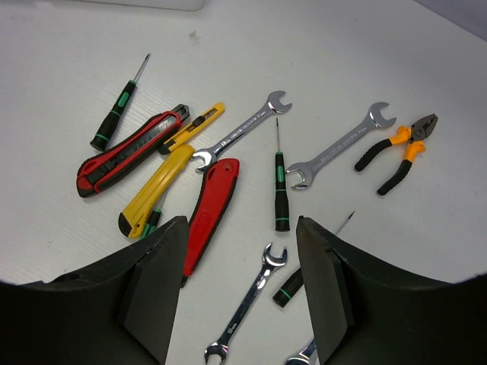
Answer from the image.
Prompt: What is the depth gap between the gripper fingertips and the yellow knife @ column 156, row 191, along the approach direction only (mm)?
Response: 131 mm.

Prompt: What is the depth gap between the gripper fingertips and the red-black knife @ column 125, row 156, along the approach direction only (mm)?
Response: 165 mm.

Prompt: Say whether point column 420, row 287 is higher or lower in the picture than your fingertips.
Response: Lower.

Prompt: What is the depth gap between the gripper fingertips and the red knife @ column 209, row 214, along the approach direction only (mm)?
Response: 108 mm.

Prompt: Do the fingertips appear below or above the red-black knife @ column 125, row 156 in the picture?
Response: Below.

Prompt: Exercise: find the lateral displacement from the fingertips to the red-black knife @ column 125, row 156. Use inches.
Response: Left by 5.3 in.

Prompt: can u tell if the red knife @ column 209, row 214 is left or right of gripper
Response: Left.

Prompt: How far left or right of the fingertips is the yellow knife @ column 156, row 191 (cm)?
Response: Left by 9.6 cm.

